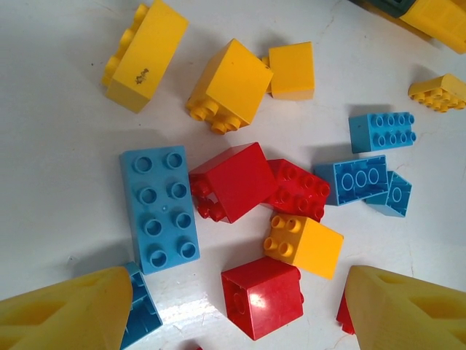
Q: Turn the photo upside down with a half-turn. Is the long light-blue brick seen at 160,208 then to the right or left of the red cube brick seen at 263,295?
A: Right.
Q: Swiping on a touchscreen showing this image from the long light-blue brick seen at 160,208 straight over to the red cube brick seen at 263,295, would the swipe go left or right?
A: Right.
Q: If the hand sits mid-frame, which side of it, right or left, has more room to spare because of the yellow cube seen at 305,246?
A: Left.
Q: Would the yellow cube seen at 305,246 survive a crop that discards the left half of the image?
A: Yes.
